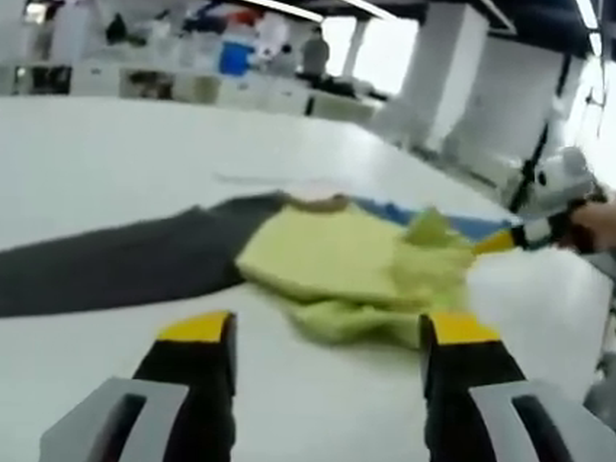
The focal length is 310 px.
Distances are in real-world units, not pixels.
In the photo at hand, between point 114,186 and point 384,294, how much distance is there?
384 mm

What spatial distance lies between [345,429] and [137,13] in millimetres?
6709

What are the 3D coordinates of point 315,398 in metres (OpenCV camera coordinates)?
(0.004, 0.128, 0.209)

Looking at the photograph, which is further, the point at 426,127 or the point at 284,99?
the point at 426,127

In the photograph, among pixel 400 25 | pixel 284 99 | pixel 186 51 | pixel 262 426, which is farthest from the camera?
pixel 400 25

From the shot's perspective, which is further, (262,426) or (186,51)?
(186,51)

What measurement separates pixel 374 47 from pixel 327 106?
324.0 centimetres

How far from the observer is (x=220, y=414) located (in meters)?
0.071

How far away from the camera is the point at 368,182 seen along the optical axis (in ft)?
2.174

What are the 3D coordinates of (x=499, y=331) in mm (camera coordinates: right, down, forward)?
(223, 130, 305)

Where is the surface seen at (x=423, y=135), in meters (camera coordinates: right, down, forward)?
(1.561, -1.257, 3.818)

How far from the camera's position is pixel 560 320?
0.334m

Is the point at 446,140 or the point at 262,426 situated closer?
the point at 262,426

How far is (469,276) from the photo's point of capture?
40.4 cm

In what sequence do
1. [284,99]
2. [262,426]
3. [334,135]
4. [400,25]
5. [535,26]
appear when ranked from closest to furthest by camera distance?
[262,426] → [334,135] → [284,99] → [535,26] → [400,25]

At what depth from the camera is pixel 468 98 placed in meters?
3.979

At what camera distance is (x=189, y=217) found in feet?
1.204

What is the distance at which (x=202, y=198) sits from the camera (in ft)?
1.388

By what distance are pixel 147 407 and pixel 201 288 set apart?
227 mm

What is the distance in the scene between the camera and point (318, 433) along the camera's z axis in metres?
0.183

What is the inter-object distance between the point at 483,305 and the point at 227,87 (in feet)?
7.506

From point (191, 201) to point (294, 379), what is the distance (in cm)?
28.5

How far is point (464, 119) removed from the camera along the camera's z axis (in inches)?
165.74
